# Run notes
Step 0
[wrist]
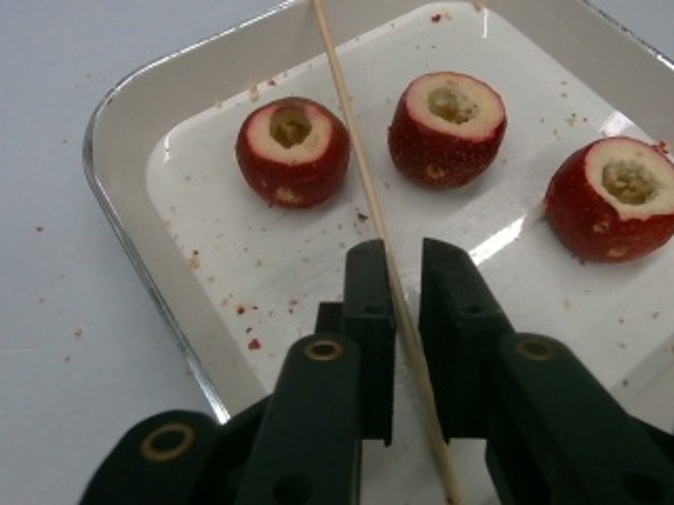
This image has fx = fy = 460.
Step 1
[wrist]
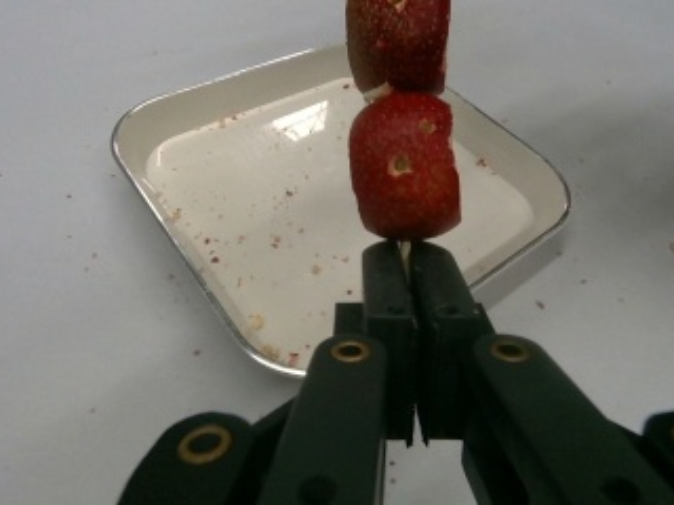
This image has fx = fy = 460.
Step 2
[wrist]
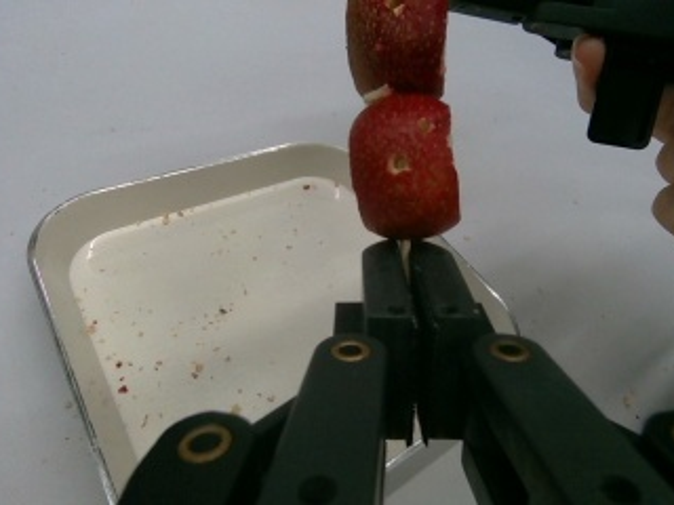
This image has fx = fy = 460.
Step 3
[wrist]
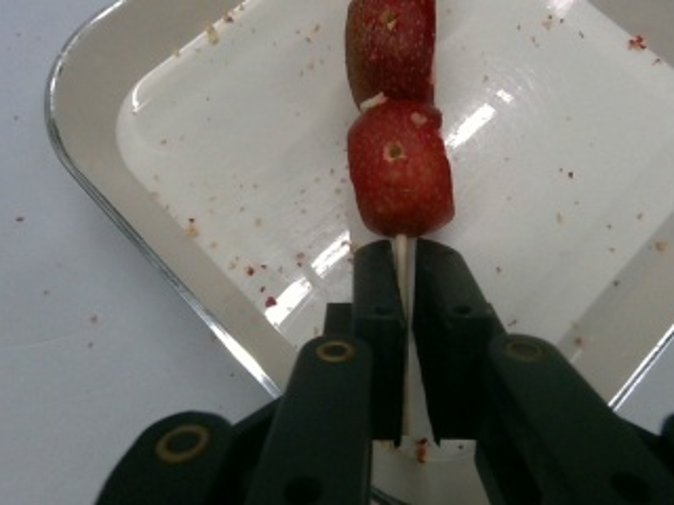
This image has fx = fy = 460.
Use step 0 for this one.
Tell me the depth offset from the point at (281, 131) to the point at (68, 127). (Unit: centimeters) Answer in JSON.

{"result_cm": 2.3}

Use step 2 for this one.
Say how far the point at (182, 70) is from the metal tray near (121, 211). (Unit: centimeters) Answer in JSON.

{"result_cm": 14.2}

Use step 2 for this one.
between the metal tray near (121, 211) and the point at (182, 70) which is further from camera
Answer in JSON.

{"result": "point at (182, 70)"}

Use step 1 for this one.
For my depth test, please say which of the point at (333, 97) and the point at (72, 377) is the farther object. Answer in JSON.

{"result": "point at (333, 97)"}

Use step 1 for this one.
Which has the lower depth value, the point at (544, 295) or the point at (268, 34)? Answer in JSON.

{"result": "point at (544, 295)"}

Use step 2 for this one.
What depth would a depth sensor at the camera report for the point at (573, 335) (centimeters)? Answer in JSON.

{"result_cm": 20.5}

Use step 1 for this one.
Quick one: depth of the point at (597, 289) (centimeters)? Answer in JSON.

{"result_cm": 17.9}

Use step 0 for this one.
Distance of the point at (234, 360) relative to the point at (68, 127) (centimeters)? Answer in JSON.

{"result_cm": 9.6}

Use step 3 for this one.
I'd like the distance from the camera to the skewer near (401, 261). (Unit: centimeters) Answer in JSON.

{"result_cm": 9.2}

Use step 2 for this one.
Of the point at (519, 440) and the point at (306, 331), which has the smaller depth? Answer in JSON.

{"result": "point at (519, 440)"}

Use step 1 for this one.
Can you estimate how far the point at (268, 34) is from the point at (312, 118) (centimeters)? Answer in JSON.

{"result_cm": 8.8}

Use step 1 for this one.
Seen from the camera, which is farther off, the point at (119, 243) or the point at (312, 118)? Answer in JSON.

{"result": "point at (312, 118)"}

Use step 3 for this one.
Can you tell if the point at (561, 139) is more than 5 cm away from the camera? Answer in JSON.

{"result": true}

